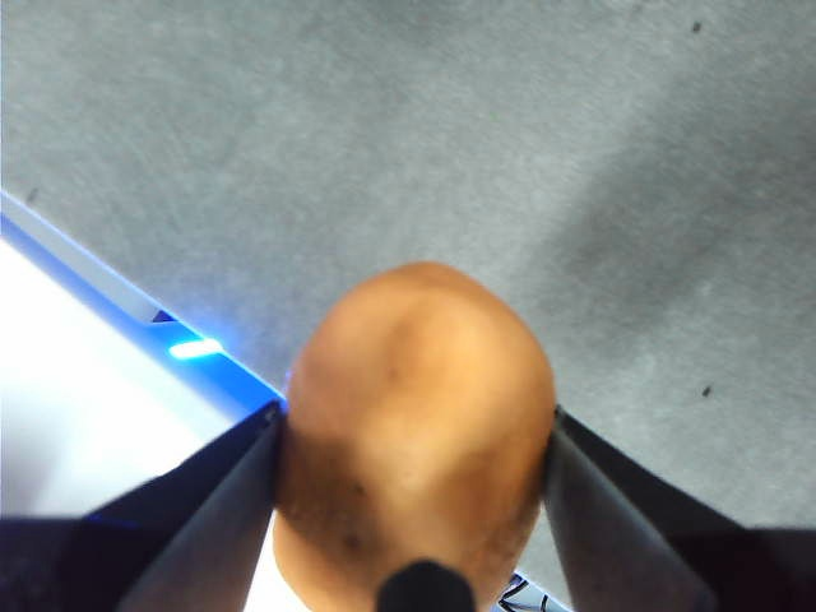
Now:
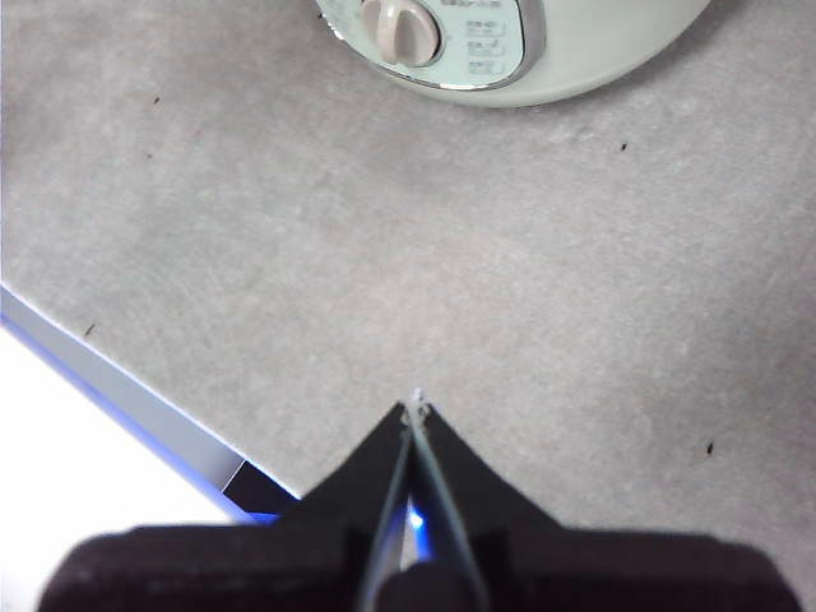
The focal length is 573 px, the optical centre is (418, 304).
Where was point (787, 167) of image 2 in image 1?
out of view
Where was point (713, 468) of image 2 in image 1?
[706, 410]
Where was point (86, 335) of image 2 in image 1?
[29, 201]
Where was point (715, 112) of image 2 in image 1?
out of view
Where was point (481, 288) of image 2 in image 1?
[497, 196]
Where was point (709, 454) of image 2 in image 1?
[705, 397]
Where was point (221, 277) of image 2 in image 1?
[186, 145]
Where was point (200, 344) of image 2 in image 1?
[167, 227]
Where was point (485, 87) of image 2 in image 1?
out of view
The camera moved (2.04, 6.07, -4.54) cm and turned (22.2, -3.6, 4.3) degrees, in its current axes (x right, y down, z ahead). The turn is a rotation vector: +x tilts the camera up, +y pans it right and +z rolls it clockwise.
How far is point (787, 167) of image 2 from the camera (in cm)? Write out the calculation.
Match in image 1: out of view, so can't triangulate
Depth ≈ 30.7 cm
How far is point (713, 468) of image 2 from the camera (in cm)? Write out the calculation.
Match in image 1: (706, 410)
Lens distortion: small
Corrected for the turn = (706, 410) rotated by (-22.2, 3.6, -4.3) degrees = (823, 651)
Disparity in y = 651 - 468 = 183 px
Pixels from centre = 651 - 304 = 347 px
Depth = (focal length * move down - pixels from centre * move ahead) / disparity = (573 * 6.07 - 347 * (-4.54)) / 183 = (3478.11 - (-1575.38)) / 183 = 5053.49 / 183 = 27.6 cm
